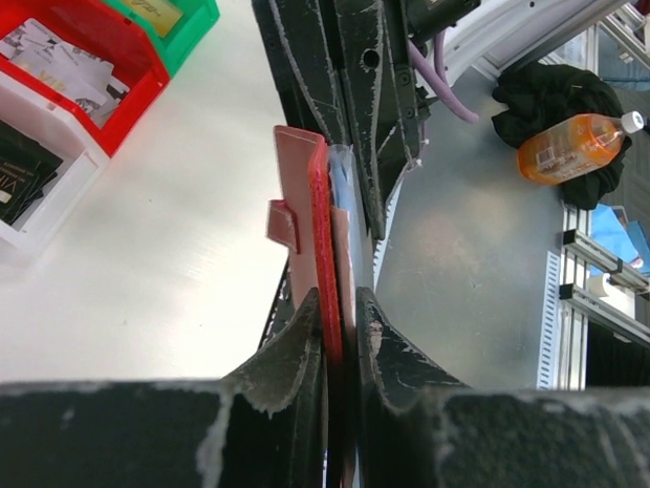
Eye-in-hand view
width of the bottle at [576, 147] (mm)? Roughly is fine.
96 mm.
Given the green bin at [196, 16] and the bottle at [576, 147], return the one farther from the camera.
The bottle.
